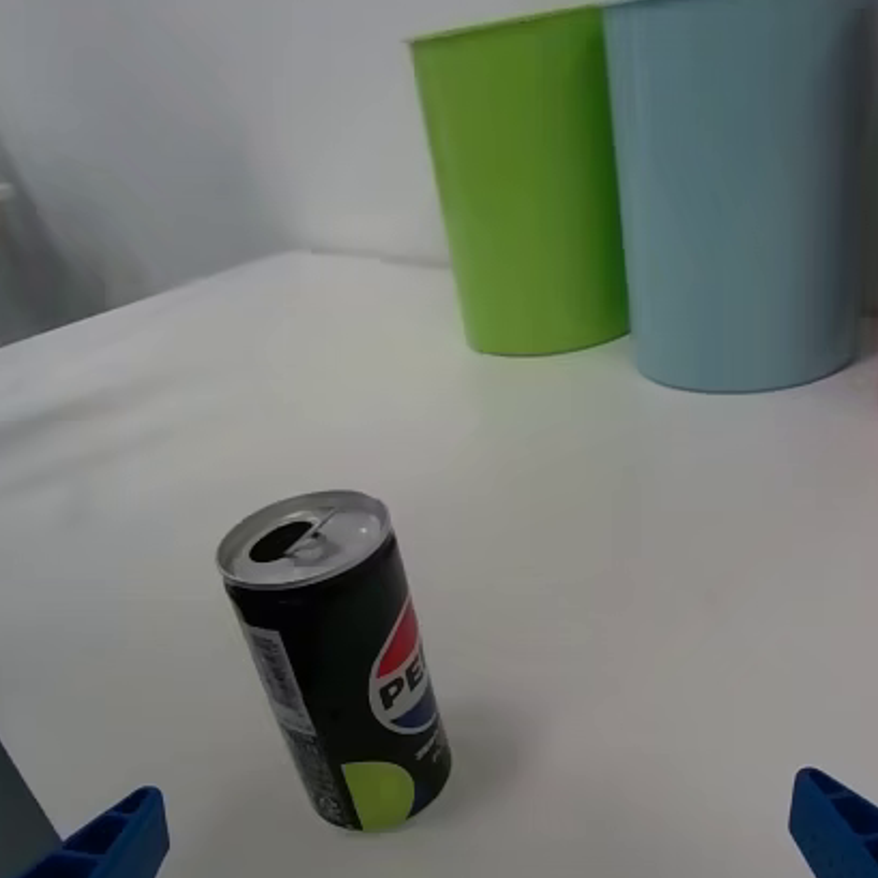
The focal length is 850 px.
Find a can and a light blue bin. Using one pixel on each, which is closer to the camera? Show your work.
Can: at (327, 612), depth ≈ 23.4 cm
Light blue bin: at (741, 144), depth ≈ 45.2 cm
Compare the depths: 23.4 < 45.2
Closer to the camera: can
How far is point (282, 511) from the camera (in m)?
0.263
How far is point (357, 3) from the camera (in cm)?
83.0
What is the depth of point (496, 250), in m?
0.611
